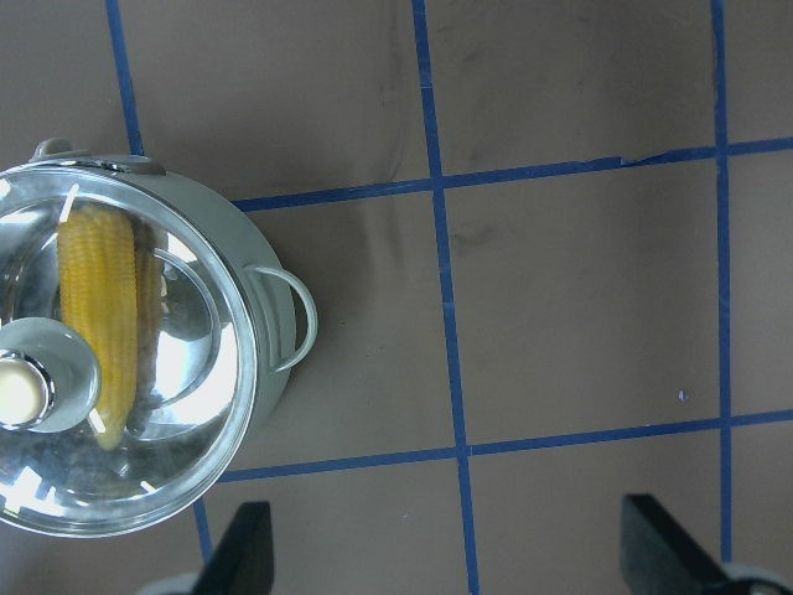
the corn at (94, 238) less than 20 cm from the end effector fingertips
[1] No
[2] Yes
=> 1
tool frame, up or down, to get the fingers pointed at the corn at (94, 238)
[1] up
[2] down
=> 1
